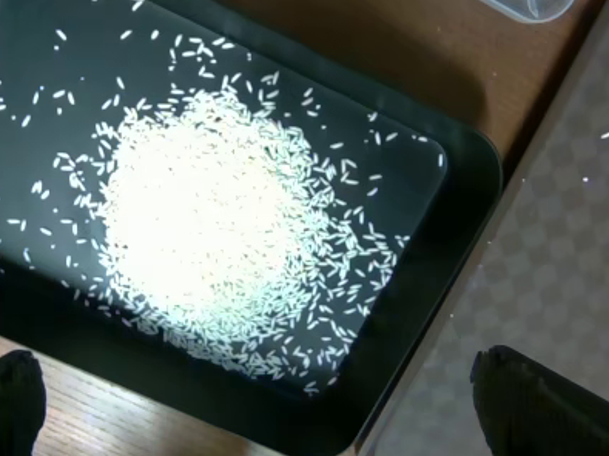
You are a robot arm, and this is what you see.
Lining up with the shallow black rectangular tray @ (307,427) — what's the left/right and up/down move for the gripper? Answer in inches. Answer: 1.2 inches to the right, 6.5 inches down.
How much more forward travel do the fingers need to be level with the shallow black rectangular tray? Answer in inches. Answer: 4.8 inches.
